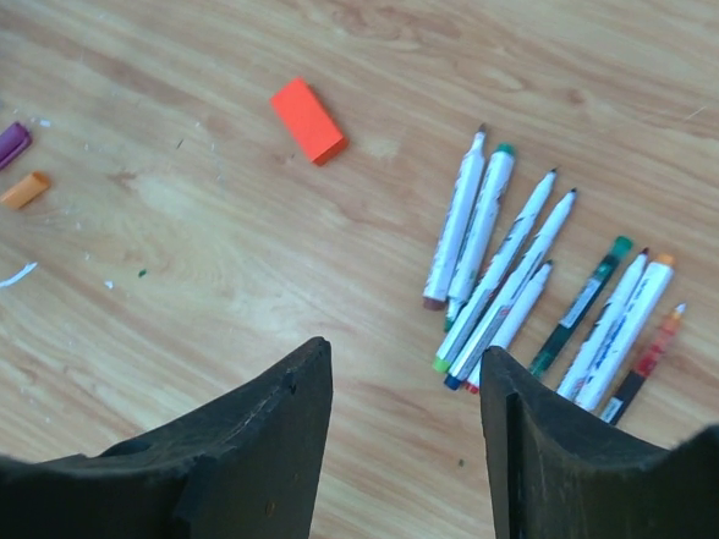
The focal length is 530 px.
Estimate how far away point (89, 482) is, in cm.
4.3
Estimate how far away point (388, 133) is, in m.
0.32
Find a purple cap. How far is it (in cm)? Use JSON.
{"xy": [10, 143], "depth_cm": 35.2}
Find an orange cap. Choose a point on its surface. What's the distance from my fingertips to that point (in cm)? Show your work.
Where the fingertips would meet: pixel (404, 354), depth: about 14.9 cm
Orange cap: pixel (32, 186), depth: about 34.7 cm
Ahead = object depth - fingertip depth = 34.7 - 14.9 = 19.8 cm
Right of the fingertips: about -25.7 cm
Down from the fingertips: about -8.8 cm
Total distance = sqrt(ahead^2 + right^2 + down^2) = sqrt(19.8^2 + (-25.7)^2 + (-8.8)^2) = 33.6 cm
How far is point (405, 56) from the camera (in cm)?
32.1
